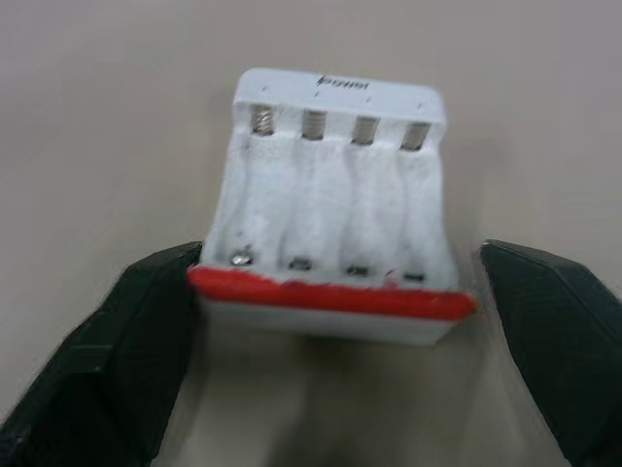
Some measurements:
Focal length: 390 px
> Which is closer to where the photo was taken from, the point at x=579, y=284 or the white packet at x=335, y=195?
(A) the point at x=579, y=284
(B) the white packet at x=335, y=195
A
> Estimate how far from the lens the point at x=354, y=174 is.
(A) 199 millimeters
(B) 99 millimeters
B
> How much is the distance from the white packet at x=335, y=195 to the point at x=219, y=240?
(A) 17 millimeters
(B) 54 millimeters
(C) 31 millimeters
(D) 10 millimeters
C
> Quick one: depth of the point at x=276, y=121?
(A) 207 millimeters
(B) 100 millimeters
B
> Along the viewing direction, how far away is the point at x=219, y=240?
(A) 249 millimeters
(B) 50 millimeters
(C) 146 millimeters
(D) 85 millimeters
D
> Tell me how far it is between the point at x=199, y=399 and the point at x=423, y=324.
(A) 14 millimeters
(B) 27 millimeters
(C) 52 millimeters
C
